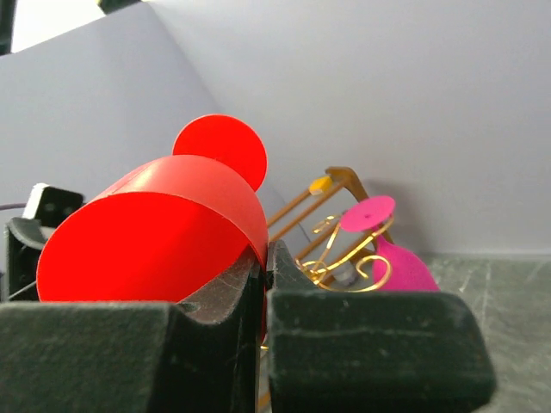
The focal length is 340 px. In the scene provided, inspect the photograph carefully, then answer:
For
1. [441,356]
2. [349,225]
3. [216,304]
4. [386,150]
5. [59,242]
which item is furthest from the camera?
[386,150]

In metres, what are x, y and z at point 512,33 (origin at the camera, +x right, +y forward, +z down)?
(0.328, 0.476, -0.242)

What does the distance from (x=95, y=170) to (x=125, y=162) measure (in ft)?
0.232

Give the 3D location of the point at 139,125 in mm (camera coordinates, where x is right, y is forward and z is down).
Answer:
(-359, 851, -200)

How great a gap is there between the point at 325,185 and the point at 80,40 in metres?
0.662

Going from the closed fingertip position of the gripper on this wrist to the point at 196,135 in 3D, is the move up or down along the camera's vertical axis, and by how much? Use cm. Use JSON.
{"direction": "up", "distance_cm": 5.5}

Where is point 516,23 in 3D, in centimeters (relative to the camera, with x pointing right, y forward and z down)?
(32.7, 46.7, -25.2)

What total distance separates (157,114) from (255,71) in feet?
0.920

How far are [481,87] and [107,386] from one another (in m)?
0.649

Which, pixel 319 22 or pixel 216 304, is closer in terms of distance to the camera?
pixel 216 304

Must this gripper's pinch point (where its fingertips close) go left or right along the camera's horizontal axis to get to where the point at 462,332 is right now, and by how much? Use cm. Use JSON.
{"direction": "right", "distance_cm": 2.1}

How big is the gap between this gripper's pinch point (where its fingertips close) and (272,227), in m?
0.597

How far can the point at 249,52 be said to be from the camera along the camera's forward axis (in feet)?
2.604

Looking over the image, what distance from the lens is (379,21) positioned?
1.889ft

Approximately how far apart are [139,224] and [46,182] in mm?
734

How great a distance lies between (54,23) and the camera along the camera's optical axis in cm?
111.6

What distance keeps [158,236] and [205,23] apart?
2.657ft

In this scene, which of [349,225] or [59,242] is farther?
[349,225]

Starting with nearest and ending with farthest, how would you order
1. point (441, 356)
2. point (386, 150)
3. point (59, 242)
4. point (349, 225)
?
1. point (441, 356)
2. point (59, 242)
3. point (349, 225)
4. point (386, 150)

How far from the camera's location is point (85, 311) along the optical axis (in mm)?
33

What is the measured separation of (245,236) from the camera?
0.387 feet

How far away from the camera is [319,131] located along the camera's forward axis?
32.31 inches

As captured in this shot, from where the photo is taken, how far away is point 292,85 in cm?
78.1

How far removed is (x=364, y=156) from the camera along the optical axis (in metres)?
0.786

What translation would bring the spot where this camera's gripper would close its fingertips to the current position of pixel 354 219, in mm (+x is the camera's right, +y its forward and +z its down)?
(98, 294, 4)

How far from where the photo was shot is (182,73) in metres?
0.928
